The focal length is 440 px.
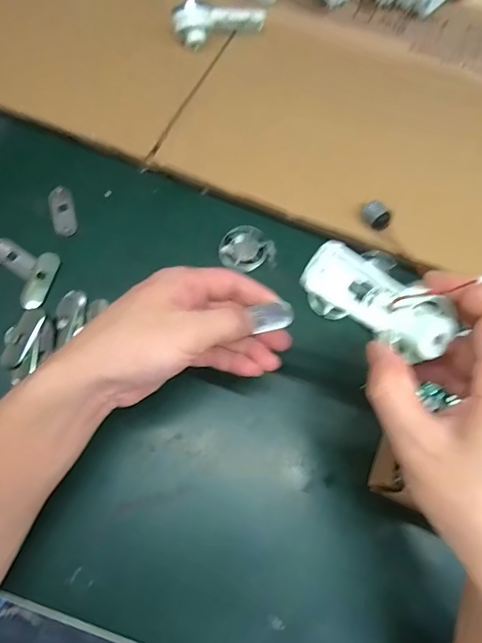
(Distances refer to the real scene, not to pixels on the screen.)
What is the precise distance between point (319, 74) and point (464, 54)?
0.529 ft

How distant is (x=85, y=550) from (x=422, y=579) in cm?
23.2

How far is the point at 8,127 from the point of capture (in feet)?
1.357

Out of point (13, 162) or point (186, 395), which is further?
point (13, 162)

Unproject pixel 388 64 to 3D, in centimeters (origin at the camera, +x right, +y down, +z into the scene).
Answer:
(16.2, -28.1, 47.9)

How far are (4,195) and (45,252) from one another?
0.243 ft

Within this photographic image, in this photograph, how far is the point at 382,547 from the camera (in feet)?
1.016

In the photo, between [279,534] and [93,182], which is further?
[93,182]

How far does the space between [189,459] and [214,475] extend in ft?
0.072

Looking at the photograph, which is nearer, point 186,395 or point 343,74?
point 186,395

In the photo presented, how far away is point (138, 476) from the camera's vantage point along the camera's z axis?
0.314m

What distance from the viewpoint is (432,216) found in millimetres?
502

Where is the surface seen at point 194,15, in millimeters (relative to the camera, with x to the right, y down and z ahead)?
(-46, -300, 429)

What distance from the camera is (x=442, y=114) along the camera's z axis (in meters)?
0.480

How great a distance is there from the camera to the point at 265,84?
1.504 feet

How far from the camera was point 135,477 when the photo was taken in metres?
0.314

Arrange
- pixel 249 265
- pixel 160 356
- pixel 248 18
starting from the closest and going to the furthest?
pixel 160 356 < pixel 249 265 < pixel 248 18

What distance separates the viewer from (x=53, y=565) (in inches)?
11.30

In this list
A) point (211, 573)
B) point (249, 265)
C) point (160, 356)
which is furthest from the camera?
point (249, 265)

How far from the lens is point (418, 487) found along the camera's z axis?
0.209 metres

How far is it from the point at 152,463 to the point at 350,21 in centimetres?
50.4

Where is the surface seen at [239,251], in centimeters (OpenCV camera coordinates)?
(-0.1, -6.0, 37.4)

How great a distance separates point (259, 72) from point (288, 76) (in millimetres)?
33
